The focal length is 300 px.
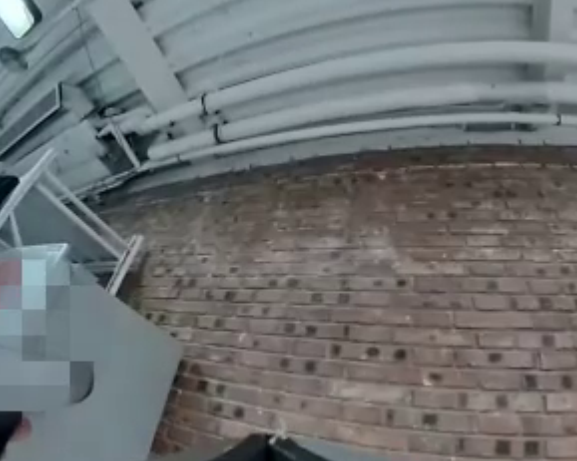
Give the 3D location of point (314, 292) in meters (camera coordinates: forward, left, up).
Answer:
(1.024, -0.092, -0.212)

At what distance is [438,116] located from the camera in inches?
47.13

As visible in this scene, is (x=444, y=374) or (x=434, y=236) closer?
(x=444, y=374)

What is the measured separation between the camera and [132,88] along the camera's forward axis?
1805 mm

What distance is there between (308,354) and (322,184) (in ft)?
2.61

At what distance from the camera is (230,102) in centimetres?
134.5

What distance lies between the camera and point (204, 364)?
0.96 meters

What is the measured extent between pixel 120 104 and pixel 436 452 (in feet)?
8.14

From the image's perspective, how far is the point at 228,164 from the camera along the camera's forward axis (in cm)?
177.8

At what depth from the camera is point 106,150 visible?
181.3 cm

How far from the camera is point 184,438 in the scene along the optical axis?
78.9 cm

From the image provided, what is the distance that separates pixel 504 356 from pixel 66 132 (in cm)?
251.8

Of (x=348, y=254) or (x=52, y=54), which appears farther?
(x=52, y=54)

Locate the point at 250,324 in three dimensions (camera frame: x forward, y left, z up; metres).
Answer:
(1.013, 0.133, -0.328)

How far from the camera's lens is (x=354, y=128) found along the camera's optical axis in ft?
4.29

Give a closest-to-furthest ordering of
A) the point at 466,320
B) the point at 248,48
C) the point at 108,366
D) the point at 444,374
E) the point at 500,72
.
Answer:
the point at 108,366, the point at 444,374, the point at 466,320, the point at 500,72, the point at 248,48

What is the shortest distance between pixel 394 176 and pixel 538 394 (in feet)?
3.17

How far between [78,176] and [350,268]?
212.9 cm

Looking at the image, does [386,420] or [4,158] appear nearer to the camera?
[386,420]

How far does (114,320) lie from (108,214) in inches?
61.08

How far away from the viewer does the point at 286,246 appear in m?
1.21

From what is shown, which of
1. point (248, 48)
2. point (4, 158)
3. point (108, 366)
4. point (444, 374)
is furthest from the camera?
point (4, 158)

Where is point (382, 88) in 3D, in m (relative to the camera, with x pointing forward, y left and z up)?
(1.364, -0.435, 0.667)
